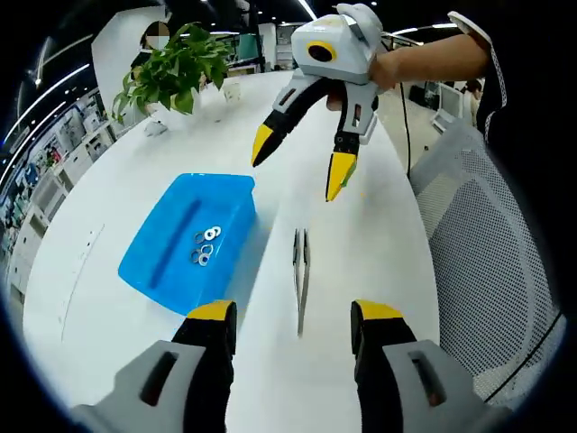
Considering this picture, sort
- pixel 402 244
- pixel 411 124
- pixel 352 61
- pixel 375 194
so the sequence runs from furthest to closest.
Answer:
pixel 411 124, pixel 375 194, pixel 402 244, pixel 352 61

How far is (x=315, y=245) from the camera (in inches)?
8.62

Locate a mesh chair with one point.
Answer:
(468, 225)

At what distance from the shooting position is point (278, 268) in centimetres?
20.2

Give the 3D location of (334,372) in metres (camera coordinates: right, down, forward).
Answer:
(0.038, 0.142, 0.129)

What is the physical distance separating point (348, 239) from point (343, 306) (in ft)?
0.269

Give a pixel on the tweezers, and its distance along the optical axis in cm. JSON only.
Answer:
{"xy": [305, 280], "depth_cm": 19.2}

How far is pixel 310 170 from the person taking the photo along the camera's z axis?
0.311 metres

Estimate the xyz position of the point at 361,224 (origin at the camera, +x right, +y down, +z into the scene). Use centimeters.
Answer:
(9.1, 0.9, 23.7)

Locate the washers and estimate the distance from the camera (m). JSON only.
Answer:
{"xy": [206, 248], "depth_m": 0.216}

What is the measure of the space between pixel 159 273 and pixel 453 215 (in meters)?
0.426

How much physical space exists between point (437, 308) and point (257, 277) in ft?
0.703

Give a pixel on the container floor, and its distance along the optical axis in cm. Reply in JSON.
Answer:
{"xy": [159, 262], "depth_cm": 19.7}

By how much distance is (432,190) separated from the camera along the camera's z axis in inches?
10.64

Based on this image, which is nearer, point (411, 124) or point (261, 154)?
point (261, 154)

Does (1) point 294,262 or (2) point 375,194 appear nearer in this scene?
(1) point 294,262

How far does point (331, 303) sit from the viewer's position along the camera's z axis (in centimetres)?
17.5

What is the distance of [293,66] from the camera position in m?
4.660

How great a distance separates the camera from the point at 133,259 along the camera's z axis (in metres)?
0.159

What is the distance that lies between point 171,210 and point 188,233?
4.0cm

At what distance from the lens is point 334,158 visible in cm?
16.8
